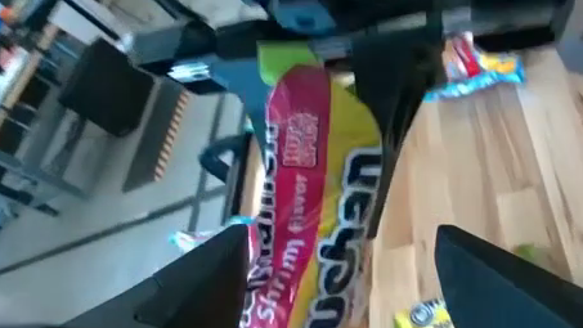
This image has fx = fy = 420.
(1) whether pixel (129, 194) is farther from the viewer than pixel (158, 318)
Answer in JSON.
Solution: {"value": true}
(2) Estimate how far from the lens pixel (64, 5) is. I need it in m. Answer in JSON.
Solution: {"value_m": 4.0}
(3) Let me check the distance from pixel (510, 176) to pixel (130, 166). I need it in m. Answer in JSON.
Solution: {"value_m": 3.2}
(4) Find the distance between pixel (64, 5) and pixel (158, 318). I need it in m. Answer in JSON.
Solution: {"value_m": 4.7}
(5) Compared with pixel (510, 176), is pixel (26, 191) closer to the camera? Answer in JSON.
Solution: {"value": false}
